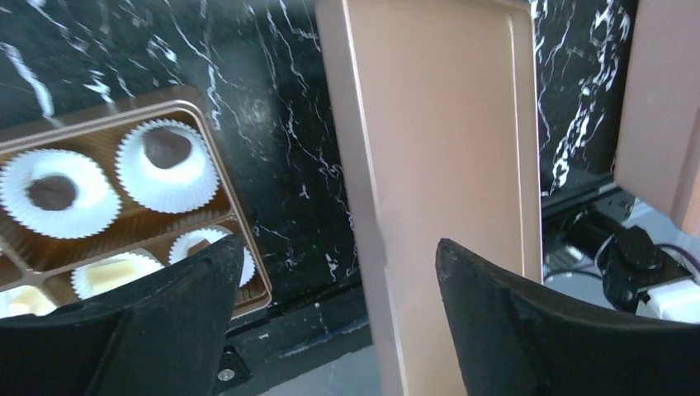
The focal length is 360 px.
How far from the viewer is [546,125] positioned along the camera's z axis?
0.413 m

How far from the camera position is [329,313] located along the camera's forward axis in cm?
46.2

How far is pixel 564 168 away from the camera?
18.10 inches

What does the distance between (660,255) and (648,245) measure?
0.016 meters

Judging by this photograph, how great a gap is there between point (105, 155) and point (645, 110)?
0.539 meters

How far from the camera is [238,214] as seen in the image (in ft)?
0.938

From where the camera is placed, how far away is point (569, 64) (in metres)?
0.381

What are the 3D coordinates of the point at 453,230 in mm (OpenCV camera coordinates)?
(78, 21, 254)

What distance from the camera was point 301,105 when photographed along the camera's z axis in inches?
12.32

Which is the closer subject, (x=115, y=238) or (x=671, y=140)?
(x=115, y=238)

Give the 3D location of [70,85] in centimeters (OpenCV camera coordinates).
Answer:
(-19.6, -8.3, 25.3)

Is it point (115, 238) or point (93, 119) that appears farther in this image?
point (115, 238)

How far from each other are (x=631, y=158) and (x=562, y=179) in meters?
0.081

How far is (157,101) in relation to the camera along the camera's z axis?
0.237 meters

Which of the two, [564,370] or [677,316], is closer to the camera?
[564,370]

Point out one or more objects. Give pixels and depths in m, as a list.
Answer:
- table [281,139]: 0.323 m

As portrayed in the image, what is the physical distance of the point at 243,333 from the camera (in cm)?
43.4

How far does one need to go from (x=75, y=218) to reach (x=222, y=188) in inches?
4.49
